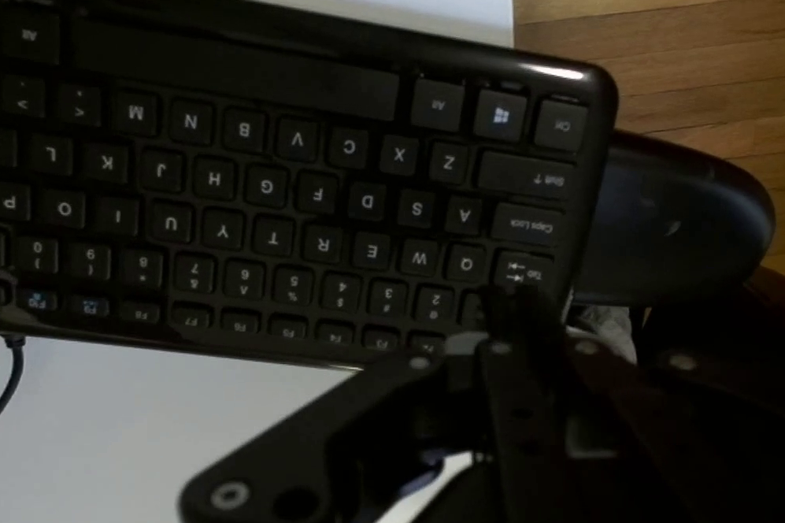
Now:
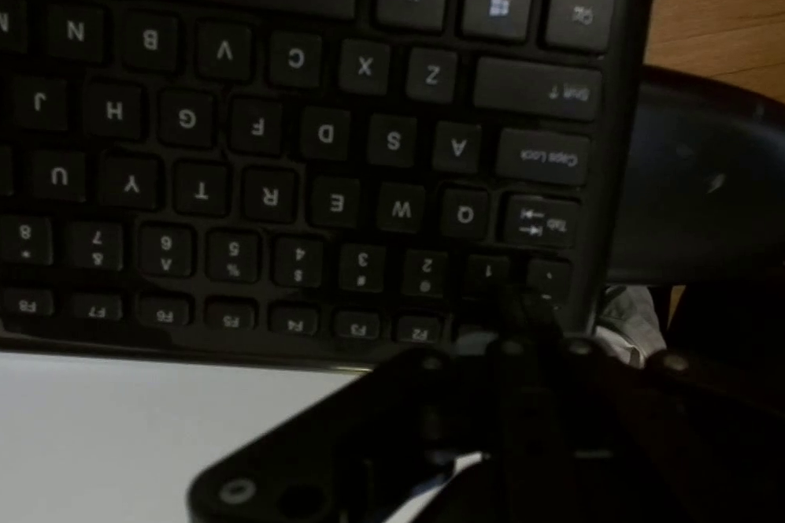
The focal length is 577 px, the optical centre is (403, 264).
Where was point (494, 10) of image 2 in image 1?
[497, 119]
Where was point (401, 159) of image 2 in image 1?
[422, 222]
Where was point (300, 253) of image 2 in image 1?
[342, 286]
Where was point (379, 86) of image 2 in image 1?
[409, 169]
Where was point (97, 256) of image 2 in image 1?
[193, 281]
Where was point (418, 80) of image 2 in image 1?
[437, 166]
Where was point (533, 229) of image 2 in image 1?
[516, 277]
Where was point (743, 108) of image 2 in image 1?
[699, 170]
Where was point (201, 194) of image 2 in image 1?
[273, 241]
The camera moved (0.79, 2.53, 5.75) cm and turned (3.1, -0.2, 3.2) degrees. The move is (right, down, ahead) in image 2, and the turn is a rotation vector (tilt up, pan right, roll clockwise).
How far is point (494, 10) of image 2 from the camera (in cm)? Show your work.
In image 1: (497, 119)
Lens distortion: small
Corrected for the turn = (497, 119) rotated by (-3.1, 0.2, -3.2) degrees = (491, 147)
Disparity in y = 147 - 10 = 137 px
Pixels from centre = 147 - 264 = -117 px
Depth = (focal length · move down - pixels from centre · move ahead) / disparity = (577 · 2.53 - (-117) · 5.75) / 137 = (1459.81 - (-672.75)) / 137 = 2132.56 / 137 = 15.6 cm
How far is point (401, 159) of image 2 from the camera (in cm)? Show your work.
In image 1: (422, 222)
Lens distortion: small
Corrected for the turn = (422, 222) rotated by (-3.1, 0.2, -3.2) degrees = (422, 252)
Disparity in y = 252 - 159 = 93 px
Pixels from centre = 252 - 264 = -12 px
Depth = (focal length · move down - pixels from centre · move ahead) / disparity = (577 · 2.53 - (-12) · 5.75) / 93 = (1459.81 - (-69)) / 93 = 1528.81 / 93 = 16.4 cm
